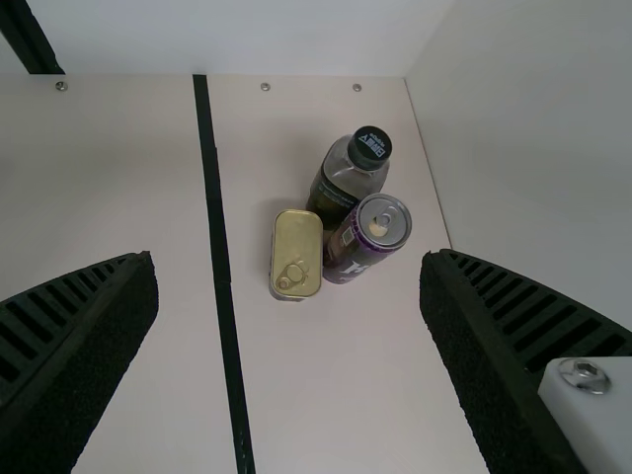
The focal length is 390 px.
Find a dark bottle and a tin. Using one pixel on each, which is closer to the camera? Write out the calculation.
Dark bottle: pixel (341, 189), depth ≈ 39.5 cm
Tin: pixel (297, 248), depth ≈ 43.8 cm
Depths: 39.5 < 43.8
Answer: dark bottle
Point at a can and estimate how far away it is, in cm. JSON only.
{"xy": [355, 248], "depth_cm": 36.4}
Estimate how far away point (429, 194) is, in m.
0.56
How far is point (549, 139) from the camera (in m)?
0.38
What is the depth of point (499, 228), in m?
0.46
